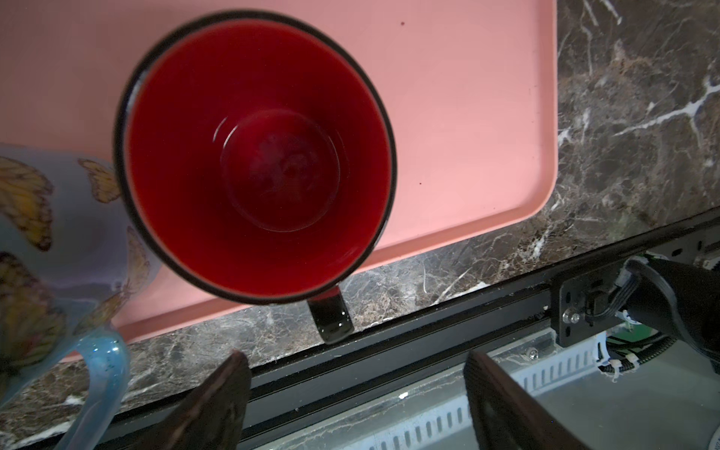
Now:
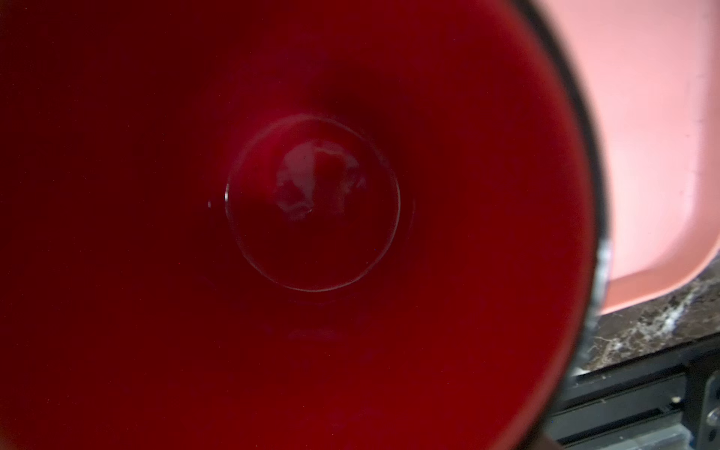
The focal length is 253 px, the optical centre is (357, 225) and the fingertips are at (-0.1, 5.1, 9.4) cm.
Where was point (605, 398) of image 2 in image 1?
[501, 306]
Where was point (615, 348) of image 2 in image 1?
[505, 267]
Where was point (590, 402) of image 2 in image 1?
[492, 309]
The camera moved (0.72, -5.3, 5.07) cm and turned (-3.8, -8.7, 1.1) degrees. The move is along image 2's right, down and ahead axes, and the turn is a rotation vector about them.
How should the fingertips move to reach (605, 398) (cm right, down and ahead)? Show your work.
Match in image 1: (501, 306)
Lens distortion: small
Without the rotation = (501, 306) rotated by (3.8, 8.7, -1.1) degrees = (555, 292)
Parallax in y = 292 - 398 = -106 px
Pixels from centre = 292 - 225 = 67 px
Depth = (focal length · move down - pixels from centre · move ahead) / parallax = (253 · (-5.3) - 67 · 5.07) / (-106) = (-1340.9 - 339.69) / (-106) = -1680.59 / (-106) = 15.9 cm
Right of the camera ≈ 15.7 cm
Down from the camera ≈ 10.2 cm
From the fingertips = (right, down, depth) - fingertips = (15.7, 10.2, 15.9) - (-0.1, 5.1, 9.4) = (15.8, 5.1, 6.5) cm
Between the fingers? no
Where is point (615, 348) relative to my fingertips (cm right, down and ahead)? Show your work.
Match in image 1: (505, 267)
Lens distortion: small
Without the rotation = (505, 267) rotated by (3.8, 8.7, -1.1) degrees = (561, 250)
Parallax in y = 250 - 348 = -98 px
Pixels from centre = 250 - 225 = 25 px
Depth = (focal length · move down - pixels from centre · move ahead) / parallax = (253 · (-5.3) - 25 · 5.07) / (-98) = (-1340.9 - 126.75) / (-98) = -1467.65 / (-98) = 15.0 cm
Right of the camera ≈ 15.4 cm
Down from the camera ≈ 6.8 cm
From the fingertips = (right, down, depth) - fingertips = (15.4, 6.8, 15.0) - (-0.1, 5.1, 9.4) = (15.5, 1.7, 5.6) cm
Between the fingers? no
